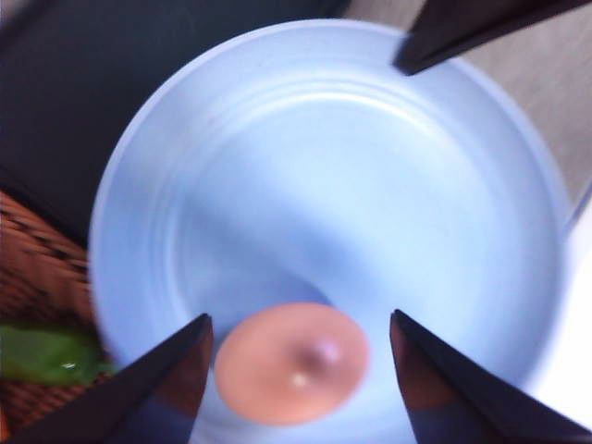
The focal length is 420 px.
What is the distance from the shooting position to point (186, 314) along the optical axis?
20.8cm

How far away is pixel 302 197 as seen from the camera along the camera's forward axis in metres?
0.210

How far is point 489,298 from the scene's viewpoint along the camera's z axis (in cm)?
20.5

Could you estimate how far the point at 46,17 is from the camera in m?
0.278

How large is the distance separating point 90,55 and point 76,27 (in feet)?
0.077

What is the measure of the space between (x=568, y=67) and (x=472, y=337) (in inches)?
9.50

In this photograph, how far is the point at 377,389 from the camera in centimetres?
20.1

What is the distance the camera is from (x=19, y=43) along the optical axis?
0.893 ft

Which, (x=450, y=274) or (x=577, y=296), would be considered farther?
(x=577, y=296)

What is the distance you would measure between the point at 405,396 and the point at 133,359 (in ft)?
0.407

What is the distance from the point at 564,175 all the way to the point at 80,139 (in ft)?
1.073

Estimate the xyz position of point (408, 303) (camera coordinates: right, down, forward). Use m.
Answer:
(0.049, 0.040, 0.204)

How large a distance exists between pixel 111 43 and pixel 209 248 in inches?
6.63

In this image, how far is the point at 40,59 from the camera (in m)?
0.271

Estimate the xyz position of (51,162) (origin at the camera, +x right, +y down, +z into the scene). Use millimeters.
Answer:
(-157, -36, 259)

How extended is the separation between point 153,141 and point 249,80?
54 millimetres

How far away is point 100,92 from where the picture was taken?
0.890 ft

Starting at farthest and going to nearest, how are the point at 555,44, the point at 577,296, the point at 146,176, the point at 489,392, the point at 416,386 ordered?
1. the point at 555,44
2. the point at 577,296
3. the point at 146,176
4. the point at 416,386
5. the point at 489,392

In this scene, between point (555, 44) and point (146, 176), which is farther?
point (555, 44)

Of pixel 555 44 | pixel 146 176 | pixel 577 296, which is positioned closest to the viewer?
pixel 146 176

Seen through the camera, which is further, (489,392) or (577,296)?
(577,296)

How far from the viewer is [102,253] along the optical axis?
187mm

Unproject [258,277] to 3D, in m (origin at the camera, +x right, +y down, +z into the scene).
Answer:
(-0.025, 0.028, 0.209)
